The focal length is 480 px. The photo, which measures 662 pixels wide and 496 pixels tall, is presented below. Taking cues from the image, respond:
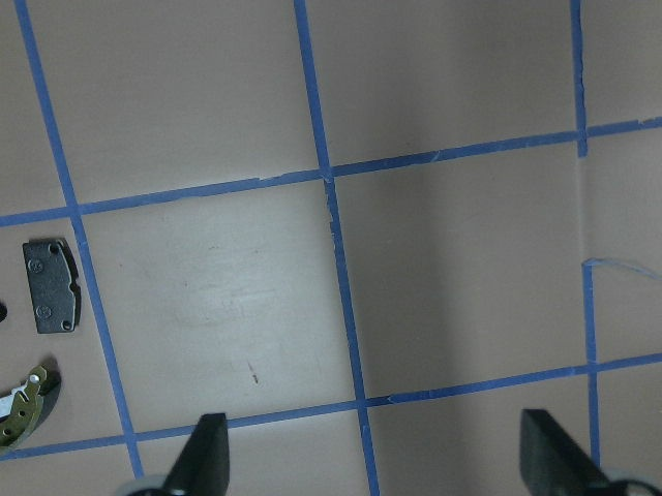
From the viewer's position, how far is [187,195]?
17.65 inches

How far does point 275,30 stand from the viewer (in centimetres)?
42.4

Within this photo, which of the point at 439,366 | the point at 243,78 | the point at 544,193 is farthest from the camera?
the point at 439,366

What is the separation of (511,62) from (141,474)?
1.799 ft

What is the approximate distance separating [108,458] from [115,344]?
12.6 centimetres

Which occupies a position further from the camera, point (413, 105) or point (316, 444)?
point (316, 444)

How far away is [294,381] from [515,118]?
0.333 metres

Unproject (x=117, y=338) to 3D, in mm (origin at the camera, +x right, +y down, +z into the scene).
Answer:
(-213, 87, 472)

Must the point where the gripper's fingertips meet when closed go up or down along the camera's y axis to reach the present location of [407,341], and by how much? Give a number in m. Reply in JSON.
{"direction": "down", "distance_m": 0.035}

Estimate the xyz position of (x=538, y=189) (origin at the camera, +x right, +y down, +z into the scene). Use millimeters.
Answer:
(195, -58, 457)

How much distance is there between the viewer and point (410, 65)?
17.02 inches

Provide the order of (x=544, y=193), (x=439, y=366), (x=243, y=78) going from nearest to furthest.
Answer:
(x=243, y=78), (x=544, y=193), (x=439, y=366)

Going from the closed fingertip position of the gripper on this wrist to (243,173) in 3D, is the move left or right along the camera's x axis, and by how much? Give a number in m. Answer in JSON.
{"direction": "left", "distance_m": 0.096}

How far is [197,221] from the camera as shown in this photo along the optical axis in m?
0.453

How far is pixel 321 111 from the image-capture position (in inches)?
17.22

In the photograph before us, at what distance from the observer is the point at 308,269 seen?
0.465m

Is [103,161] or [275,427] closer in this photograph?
[103,161]

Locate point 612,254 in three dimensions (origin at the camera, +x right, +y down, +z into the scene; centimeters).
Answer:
(27.5, 0.5, 47.2)

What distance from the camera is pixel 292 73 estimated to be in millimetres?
431

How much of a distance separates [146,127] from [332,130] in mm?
169

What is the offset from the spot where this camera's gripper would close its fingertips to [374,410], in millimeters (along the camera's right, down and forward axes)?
(30, 109, 334)

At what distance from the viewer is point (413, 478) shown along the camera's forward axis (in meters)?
0.511

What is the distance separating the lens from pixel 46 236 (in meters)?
0.451

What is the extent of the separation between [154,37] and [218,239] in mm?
187

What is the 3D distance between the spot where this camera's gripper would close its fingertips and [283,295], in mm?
315

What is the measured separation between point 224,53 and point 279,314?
0.247 metres

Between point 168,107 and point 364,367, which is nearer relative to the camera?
point 168,107
